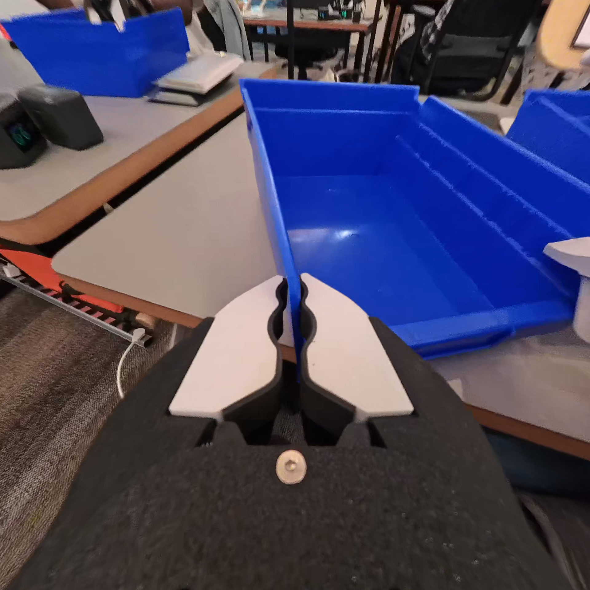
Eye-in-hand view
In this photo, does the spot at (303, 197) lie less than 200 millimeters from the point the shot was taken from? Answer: no
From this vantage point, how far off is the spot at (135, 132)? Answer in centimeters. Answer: around 39.5 centimeters
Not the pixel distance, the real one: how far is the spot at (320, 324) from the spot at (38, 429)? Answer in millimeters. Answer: around 1172 millimeters
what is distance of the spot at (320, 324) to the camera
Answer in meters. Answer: around 0.091 meters
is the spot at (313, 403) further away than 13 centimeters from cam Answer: no
